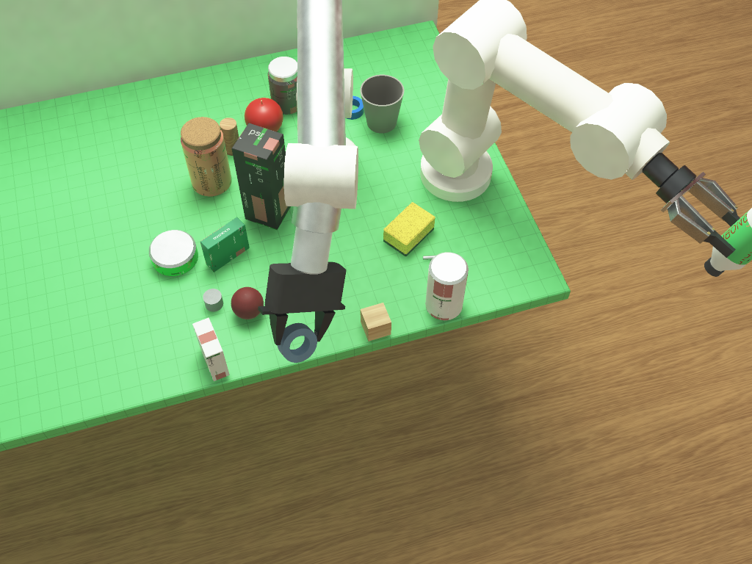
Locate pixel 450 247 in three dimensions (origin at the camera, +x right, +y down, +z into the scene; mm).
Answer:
(138, -63, 1658)

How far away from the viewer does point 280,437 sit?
215.0 centimetres

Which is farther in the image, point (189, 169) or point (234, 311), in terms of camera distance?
point (189, 169)

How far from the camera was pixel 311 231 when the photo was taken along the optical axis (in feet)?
4.020

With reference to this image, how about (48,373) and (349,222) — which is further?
(349,222)

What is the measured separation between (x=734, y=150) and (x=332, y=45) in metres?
1.791

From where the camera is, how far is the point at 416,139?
1.806 m

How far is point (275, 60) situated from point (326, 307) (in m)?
0.693

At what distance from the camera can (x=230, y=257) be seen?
64.23 inches

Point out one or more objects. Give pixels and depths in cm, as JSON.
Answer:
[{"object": "sponge", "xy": [408, 229], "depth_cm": 163.3}, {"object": "cylinder", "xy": [229, 133], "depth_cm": 172.4}]

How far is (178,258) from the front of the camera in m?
1.600

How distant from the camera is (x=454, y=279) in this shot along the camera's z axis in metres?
1.473

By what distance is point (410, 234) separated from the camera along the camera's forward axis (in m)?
1.627

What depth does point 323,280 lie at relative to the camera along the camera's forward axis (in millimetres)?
1268

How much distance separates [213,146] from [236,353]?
0.381m

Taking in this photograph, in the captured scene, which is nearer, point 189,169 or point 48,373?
point 48,373

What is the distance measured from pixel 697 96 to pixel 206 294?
1.873 m

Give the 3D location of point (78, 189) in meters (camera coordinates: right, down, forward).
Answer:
(-0.574, -0.178, 1.729)
